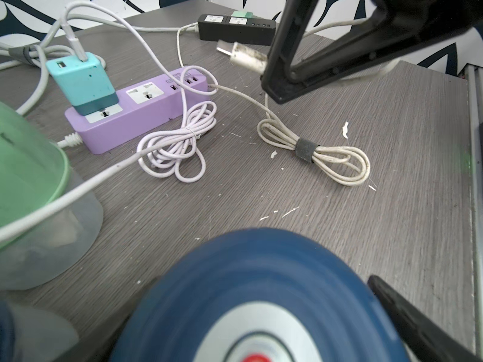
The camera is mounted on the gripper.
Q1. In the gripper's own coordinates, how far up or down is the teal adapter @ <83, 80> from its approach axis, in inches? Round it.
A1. 3 in up

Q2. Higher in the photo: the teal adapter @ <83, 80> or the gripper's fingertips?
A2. the teal adapter @ <83, 80>

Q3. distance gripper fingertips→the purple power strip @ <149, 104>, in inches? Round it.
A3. 9 in

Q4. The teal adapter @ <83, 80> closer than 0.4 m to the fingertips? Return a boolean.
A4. true

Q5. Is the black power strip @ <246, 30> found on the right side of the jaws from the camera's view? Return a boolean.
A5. false

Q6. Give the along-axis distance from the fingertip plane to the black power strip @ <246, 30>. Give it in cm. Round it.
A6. 42 cm

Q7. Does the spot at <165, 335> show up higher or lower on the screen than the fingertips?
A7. lower

